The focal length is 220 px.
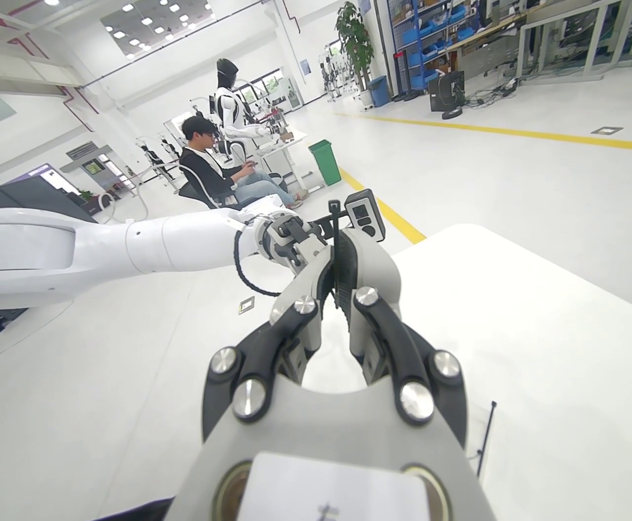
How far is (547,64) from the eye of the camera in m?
2.942

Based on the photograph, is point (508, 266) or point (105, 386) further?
point (105, 386)

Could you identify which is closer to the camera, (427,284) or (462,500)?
(462,500)

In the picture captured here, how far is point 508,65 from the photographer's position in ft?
10.896

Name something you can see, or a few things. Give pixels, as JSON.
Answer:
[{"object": "black zip tie", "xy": [336, 246]}]

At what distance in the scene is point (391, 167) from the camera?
2.450 metres

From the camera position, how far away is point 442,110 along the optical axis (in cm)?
314.5

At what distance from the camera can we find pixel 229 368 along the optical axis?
66 millimetres

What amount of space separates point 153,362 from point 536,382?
208.5cm

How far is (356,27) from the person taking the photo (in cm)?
391.0

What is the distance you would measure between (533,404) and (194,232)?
490 millimetres

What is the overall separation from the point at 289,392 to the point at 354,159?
10.579 feet

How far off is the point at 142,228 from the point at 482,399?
1.718 ft

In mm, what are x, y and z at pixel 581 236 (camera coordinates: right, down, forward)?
(1250, -34, 1113)

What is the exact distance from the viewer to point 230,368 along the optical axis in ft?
0.217

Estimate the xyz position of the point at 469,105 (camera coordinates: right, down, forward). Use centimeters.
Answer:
(184.7, -189.4, 302.3)

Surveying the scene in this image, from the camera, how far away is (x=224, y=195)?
2013 millimetres

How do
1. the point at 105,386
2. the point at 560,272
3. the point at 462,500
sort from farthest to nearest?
the point at 105,386
the point at 560,272
the point at 462,500
